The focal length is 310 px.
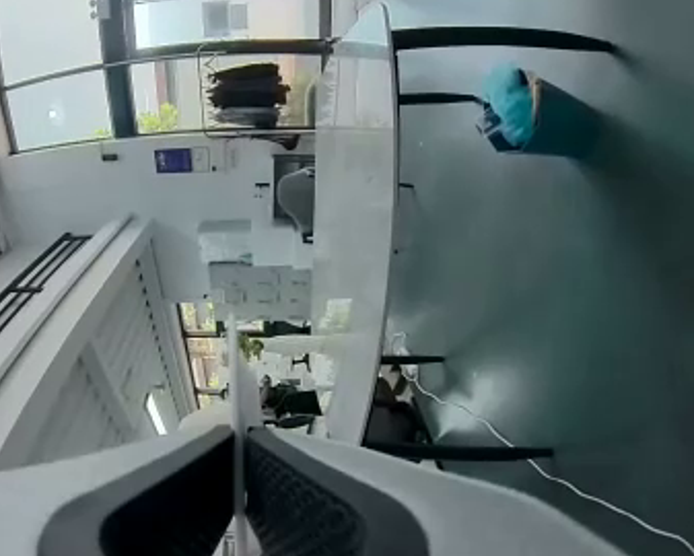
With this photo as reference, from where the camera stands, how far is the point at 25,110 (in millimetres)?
2344

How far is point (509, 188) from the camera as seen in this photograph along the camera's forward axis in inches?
44.86

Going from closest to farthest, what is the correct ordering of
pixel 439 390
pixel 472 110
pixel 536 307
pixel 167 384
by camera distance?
1. pixel 536 307
2. pixel 472 110
3. pixel 439 390
4. pixel 167 384

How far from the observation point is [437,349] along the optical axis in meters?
1.684

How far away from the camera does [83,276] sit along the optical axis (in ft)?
7.208

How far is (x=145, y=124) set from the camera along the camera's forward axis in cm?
303.4

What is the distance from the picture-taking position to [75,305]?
187.8 cm

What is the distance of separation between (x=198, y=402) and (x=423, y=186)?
6018 mm

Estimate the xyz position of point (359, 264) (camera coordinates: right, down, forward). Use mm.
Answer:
(29, -31, 741)

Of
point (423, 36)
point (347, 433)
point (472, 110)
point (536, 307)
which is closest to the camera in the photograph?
point (423, 36)

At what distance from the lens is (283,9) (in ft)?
9.472

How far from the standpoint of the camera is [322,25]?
3.091 m

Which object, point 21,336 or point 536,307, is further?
point 21,336

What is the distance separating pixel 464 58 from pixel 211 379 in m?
5.894

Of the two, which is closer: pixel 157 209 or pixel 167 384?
pixel 157 209

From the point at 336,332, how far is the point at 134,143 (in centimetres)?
351.7

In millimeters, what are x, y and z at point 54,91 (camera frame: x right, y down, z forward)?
(-3424, -2444, 2403)

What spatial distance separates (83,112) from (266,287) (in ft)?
10.887

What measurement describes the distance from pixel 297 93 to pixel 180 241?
241.4 centimetres

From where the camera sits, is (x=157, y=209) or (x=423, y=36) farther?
(x=157, y=209)

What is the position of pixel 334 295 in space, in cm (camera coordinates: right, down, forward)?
(-3.6, 5.4, 97.3)

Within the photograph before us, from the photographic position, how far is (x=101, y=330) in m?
2.548

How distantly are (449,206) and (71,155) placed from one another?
4106 millimetres
